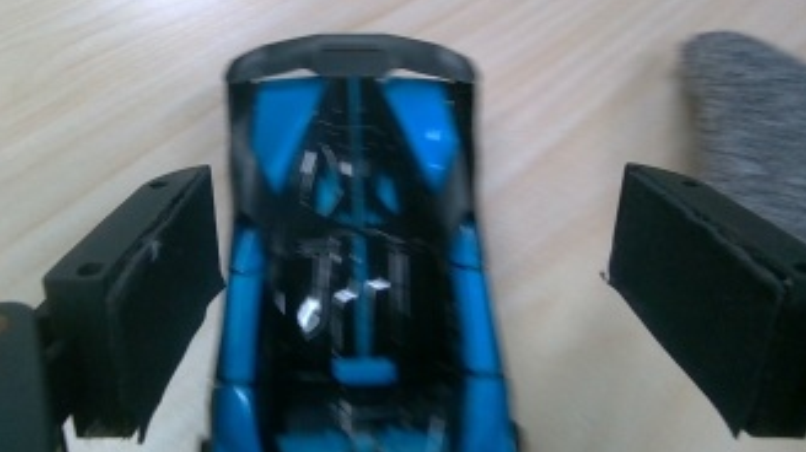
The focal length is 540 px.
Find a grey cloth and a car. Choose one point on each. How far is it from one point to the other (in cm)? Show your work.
Grey cloth: pixel (790, 119), depth ~ 17.2 cm
Car: pixel (359, 362), depth ~ 11.3 cm
Gap in the image plane ~ 15.1 cm
Depth gap = 17.2 - 11.3 = 5.9 cm
Total distance = sqrt(gap in the image plane**2 + depth gap**2) = sqrt(15.1**2 + 5.9**2) = 16.2 cm
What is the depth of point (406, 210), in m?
0.128
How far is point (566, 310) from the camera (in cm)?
14.8
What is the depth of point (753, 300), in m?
0.060
